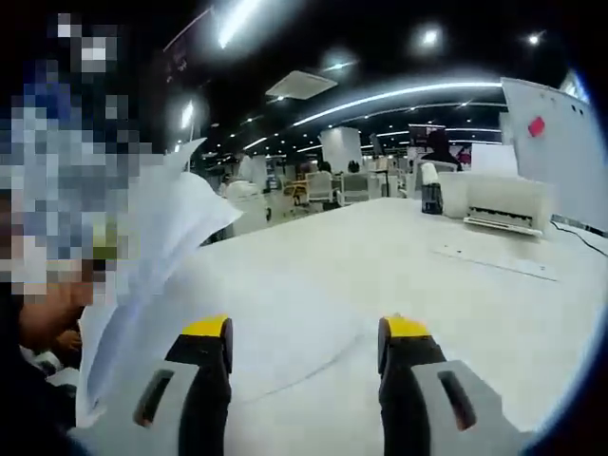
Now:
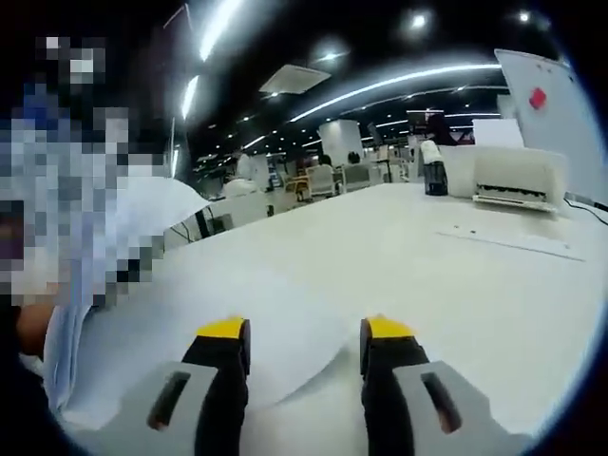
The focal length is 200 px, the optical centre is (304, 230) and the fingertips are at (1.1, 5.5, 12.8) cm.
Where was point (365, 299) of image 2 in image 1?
[366, 303]
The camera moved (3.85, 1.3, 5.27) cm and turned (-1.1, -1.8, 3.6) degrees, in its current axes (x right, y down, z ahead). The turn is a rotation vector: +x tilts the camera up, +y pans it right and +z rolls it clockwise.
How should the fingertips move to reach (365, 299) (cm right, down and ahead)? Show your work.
Match in image 1: (366, 303)
Lens distortion: too large to triangulate
Depth by eye ≈ 16.1 cm
Right of the camera ≈ 5.2 cm
Down from the camera ≈ 6.0 cm
From the fingertips = (right, down, depth) - fingertips = (5.2, 6.0, 16.1) - (1.1, 5.5, 12.8) = (4.1, 0.5, 3.3) cm
Between the fingers? no
